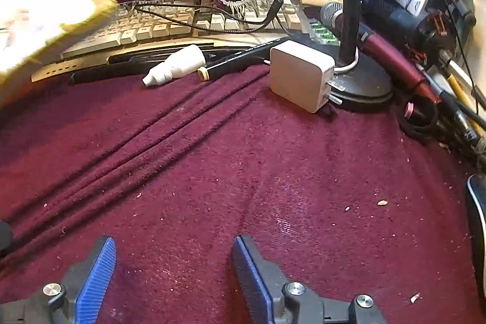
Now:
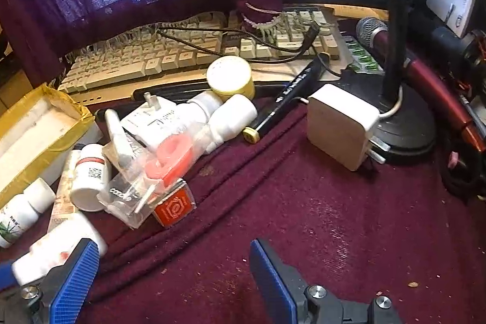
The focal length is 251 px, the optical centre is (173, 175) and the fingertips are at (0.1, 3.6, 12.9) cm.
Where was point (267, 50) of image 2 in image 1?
[235, 23]
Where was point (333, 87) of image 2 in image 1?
[294, 42]
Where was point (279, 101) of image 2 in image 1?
[241, 53]
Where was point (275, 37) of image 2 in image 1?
[243, 14]
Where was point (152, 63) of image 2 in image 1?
[128, 33]
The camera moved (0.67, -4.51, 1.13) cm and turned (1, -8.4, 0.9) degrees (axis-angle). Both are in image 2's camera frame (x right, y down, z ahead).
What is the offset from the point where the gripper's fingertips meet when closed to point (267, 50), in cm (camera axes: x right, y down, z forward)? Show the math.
In image 1: (235, 23)
Lens distortion: too large to triangulate
Estimated depth ≈ 24.0 cm
Right of the camera ≈ 10.5 cm
Down from the camera ≈ -13.9 cm
From the fingertips = (right, down, depth) − fingertips = (10.5, -13.9, 24.0) − (0.1, 3.6, 12.9) = (10.4, -17.5, 11.1) cm
If I closed now, would that point be between the fingertips? no
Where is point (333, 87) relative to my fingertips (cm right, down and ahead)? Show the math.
In image 1: (294, 42)
Lens distortion: too large to triangulate
Estimated depth ≈ 14.3 cm
Right of the camera ≈ 11.4 cm
Down from the camera ≈ -6.2 cm
From the fingertips = (right, down, depth) − fingertips = (11.4, -6.2, 14.3) − (0.1, 3.6, 12.9) = (11.3, -9.8, 1.4) cm
If I closed now, would that point be between the fingertips? no
